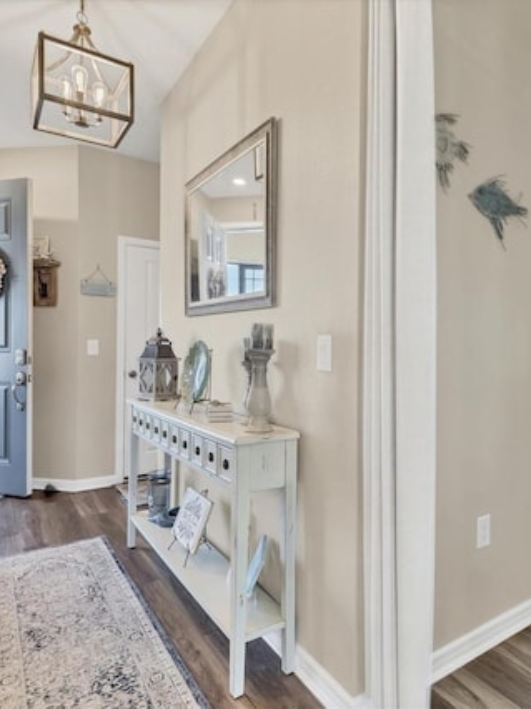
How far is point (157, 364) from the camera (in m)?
2.656
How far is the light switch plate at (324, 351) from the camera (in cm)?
170.3
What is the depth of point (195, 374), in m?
2.367
